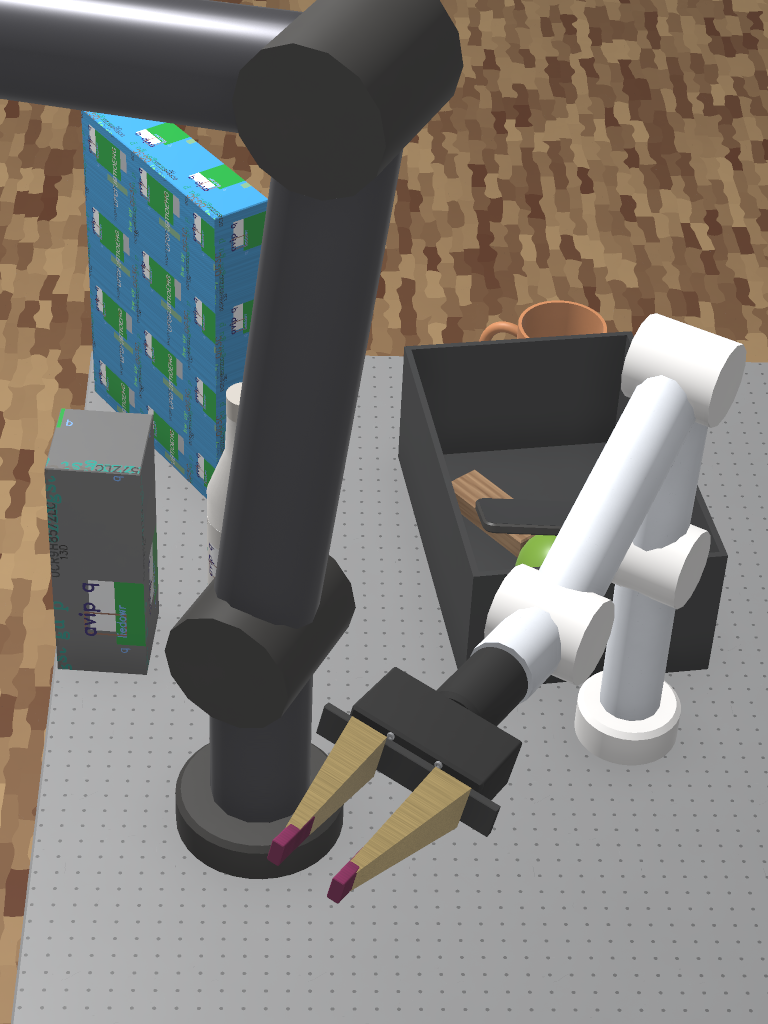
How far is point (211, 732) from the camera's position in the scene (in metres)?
1.66

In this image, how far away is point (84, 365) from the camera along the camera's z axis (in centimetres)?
349.2

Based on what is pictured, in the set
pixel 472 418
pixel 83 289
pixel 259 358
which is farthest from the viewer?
pixel 83 289

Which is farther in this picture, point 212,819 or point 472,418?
point 472,418

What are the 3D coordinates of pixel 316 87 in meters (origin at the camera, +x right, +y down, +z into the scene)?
(-0.036, -0.229, 1.256)

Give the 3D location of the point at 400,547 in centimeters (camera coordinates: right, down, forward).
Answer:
(1.4, 3.0, 197.0)

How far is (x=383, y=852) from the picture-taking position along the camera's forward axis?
1322 mm

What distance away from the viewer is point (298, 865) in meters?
1.68

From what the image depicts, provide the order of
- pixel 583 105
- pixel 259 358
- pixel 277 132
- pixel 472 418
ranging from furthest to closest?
pixel 583 105, pixel 472 418, pixel 259 358, pixel 277 132

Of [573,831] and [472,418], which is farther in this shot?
[472,418]

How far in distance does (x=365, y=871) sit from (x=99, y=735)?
51.3 cm

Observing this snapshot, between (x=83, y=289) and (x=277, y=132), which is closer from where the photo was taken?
(x=277, y=132)

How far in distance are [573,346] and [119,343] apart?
0.40m

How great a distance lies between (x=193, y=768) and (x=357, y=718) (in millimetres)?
341

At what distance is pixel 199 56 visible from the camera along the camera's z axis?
1300 millimetres

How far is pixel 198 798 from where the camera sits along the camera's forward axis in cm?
169.1

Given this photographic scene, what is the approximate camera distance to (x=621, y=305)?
3671 mm

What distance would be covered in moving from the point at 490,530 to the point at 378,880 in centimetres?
30.9

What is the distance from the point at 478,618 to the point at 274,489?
365 millimetres

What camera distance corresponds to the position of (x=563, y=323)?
2101 mm

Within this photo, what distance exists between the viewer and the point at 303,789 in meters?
1.68

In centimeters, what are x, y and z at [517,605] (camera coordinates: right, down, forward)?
(8.7, 6.1, 151.8)

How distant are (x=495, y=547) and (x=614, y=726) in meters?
0.26
